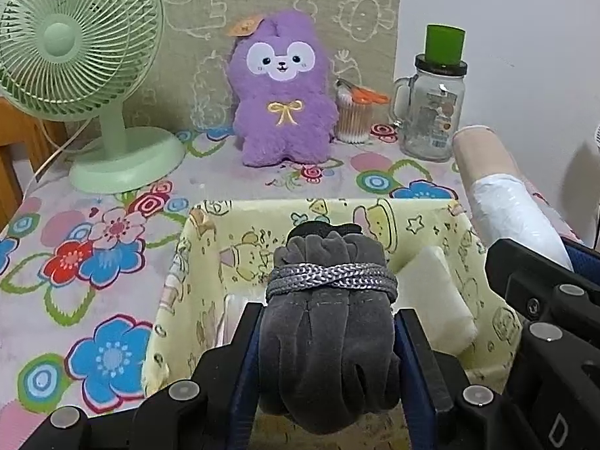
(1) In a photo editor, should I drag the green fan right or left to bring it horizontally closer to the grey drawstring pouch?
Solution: right
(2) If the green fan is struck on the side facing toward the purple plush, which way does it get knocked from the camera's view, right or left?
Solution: left
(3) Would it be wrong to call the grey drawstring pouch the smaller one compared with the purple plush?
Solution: no
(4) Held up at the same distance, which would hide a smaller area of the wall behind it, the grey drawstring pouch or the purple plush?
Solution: the grey drawstring pouch
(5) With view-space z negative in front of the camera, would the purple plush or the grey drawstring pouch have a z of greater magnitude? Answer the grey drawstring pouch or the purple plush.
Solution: the purple plush
